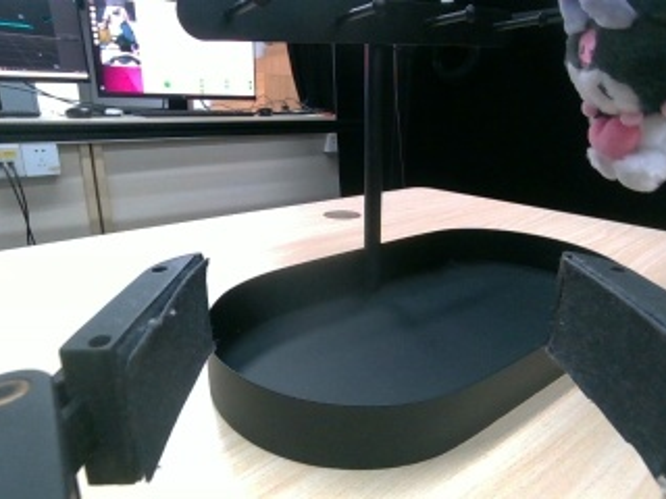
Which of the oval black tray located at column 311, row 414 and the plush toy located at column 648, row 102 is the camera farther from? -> plush toy
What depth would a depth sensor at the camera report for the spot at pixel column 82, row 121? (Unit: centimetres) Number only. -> 118
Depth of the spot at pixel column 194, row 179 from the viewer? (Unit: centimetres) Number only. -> 143
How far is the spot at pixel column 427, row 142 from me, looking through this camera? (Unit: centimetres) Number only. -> 133
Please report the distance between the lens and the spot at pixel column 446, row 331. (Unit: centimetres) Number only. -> 28
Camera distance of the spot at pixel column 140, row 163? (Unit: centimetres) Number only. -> 135
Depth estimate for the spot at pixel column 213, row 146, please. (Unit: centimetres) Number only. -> 143
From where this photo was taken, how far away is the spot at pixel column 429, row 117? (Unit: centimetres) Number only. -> 131
